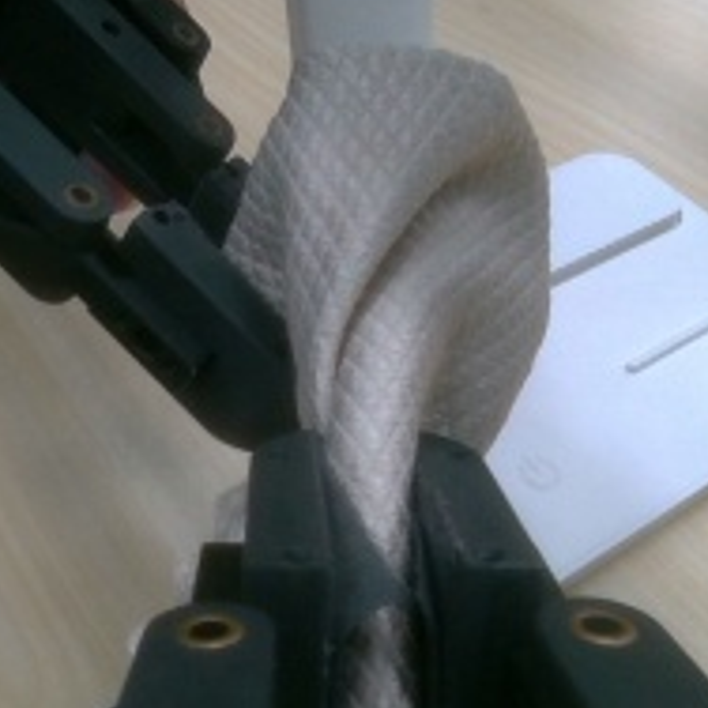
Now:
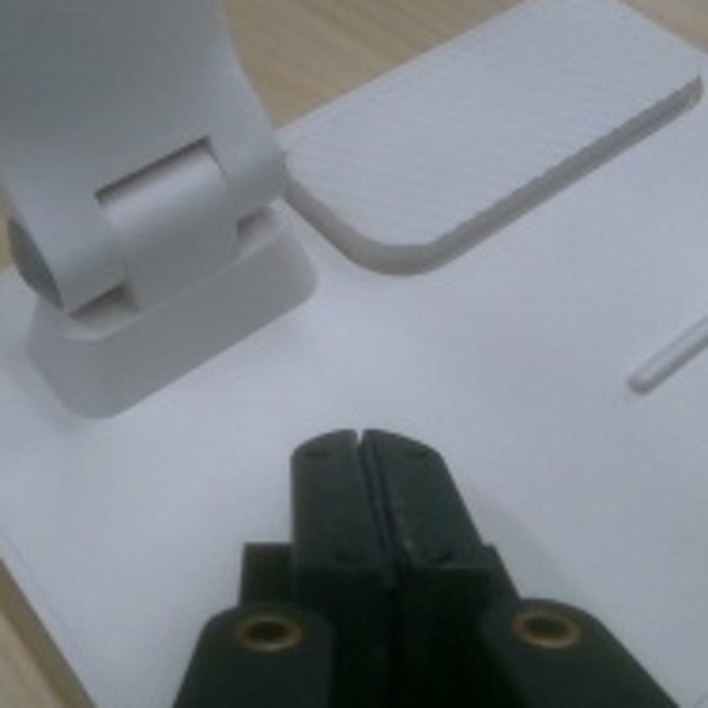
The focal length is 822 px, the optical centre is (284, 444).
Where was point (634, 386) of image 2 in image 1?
[628, 368]
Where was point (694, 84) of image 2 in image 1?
[677, 213]
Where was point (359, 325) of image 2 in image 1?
hidden
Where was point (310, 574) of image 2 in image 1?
on the gripper
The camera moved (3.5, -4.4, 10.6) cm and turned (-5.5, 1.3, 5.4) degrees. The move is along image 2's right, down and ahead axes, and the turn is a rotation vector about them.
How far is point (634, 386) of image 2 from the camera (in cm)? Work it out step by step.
Same point in image 1: (628, 368)
Lens distortion: small
Corrected for the turn = (628, 368) rotated by (5.5, -1.3, -5.4) degrees = (599, 257)
Parallax in y = 257 - 386 = -129 px
Pixels from centre = 257 - 444 = -187 px
Depth = (focal length × move down - pixels from centre × move ahead) / parallax = (822 × (-4.4) - (-187) × 10.6) / (-129) = (-3616.8 - (-1982.2)) / (-129) = -1634.6 / (-129) = 12.7 cm
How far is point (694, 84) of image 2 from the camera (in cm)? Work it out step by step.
Same point in image 1: (677, 213)
Lens distortion: small
Corrected for the turn = (677, 213) rotated by (5.5, -1.3, -5.4) degrees = (640, 92)
Parallax in x = 640 - 694 = -54 px
Pixels from centre = 640 - 284 = 356 px
Depth = (focal length × move right - pixels from centre × move ahead) / parallax = (822 × 3.5 - 356 × 10.6) / (-54) = (2877 - 3773.6) / (-54) = -896.6 / (-54) = 16.6 cm
